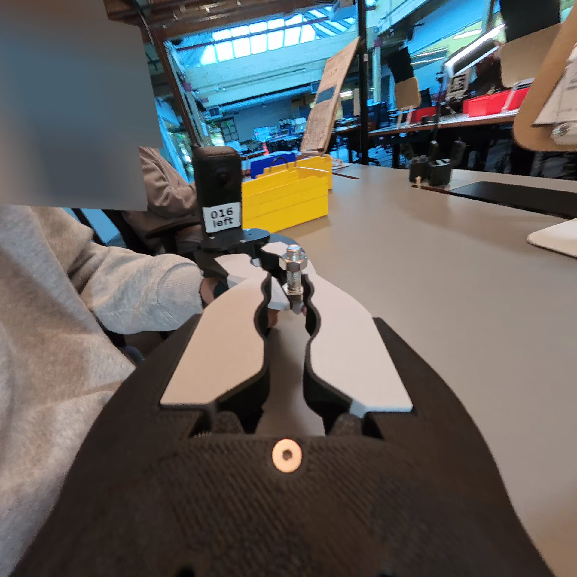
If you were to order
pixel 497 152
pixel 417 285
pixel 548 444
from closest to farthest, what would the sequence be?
pixel 548 444 < pixel 417 285 < pixel 497 152

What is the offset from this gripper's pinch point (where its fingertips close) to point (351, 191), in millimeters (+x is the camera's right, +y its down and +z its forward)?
(203, -302, 629)

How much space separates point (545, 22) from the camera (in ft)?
4.08

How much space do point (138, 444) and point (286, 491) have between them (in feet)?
0.12

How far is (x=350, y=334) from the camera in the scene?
0.287ft

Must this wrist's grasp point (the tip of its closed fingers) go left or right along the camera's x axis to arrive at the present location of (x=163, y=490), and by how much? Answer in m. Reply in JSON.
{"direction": "left", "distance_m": 0.023}

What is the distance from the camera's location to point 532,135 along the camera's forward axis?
299 millimetres

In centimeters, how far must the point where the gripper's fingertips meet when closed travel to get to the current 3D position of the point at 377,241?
35.4

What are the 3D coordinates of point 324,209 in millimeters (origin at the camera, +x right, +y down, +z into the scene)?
(91, -201, 615)

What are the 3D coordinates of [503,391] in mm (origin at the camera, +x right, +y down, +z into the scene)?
(168, 81, 189)

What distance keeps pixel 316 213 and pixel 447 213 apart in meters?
0.28

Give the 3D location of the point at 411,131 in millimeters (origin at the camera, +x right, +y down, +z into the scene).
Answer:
(1104, -1405, 2166)

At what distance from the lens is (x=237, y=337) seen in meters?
0.09

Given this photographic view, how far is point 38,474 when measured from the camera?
179 millimetres

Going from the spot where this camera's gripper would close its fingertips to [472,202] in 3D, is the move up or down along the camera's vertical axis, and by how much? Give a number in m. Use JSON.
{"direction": "up", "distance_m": 0.172}

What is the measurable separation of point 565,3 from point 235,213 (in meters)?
6.51

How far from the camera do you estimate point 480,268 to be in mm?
321

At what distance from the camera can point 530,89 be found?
0.995ft

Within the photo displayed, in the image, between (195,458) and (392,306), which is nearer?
(195,458)

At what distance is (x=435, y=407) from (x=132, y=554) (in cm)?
7.0

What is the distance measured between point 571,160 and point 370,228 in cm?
165.9

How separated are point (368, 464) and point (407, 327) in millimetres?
243

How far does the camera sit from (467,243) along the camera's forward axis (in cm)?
37.7

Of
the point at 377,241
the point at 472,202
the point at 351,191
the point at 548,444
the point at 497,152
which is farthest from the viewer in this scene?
the point at 497,152

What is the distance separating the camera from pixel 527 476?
147 millimetres

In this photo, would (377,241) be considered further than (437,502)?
Yes

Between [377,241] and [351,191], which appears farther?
[351,191]
